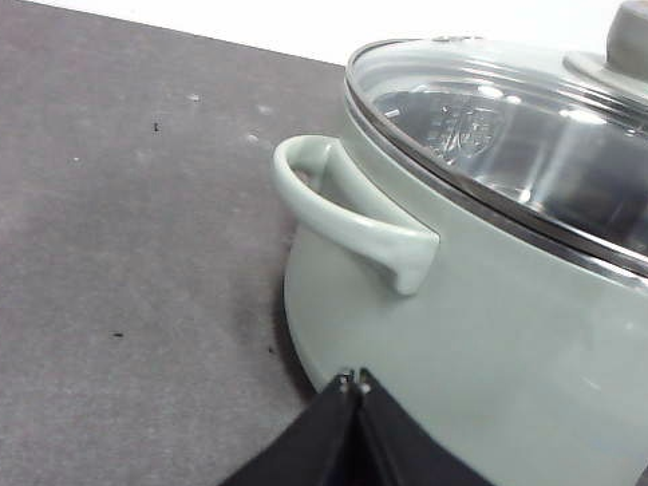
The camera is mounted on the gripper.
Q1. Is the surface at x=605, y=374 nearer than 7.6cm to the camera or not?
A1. Nope.

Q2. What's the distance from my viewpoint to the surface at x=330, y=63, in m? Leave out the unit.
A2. 0.768

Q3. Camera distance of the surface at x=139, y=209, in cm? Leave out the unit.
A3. 40.4

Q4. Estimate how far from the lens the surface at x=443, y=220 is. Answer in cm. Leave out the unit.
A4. 19.8

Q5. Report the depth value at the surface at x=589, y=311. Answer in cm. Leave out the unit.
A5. 18.2

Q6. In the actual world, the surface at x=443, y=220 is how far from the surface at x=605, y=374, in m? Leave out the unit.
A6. 0.071

